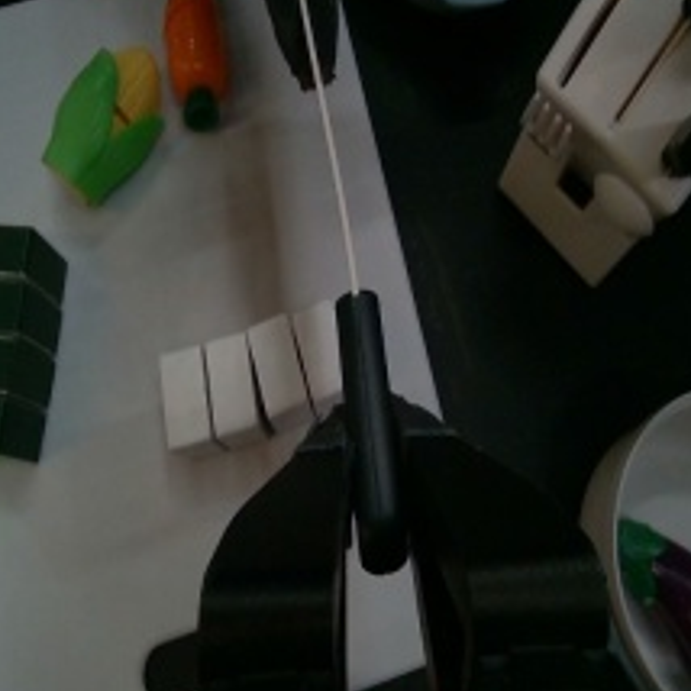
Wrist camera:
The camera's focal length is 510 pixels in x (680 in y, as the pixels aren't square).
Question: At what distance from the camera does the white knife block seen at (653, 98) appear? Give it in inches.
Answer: I'd estimate 7.7 in.

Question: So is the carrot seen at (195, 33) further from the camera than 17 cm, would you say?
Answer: Yes

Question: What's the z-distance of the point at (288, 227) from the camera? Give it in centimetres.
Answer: Roughly 30.5 cm.

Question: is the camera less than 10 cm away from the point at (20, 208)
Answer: No

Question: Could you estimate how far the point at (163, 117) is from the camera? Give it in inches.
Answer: 12.7 in from the camera.

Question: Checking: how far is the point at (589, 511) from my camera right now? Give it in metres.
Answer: It's 0.243 m away.

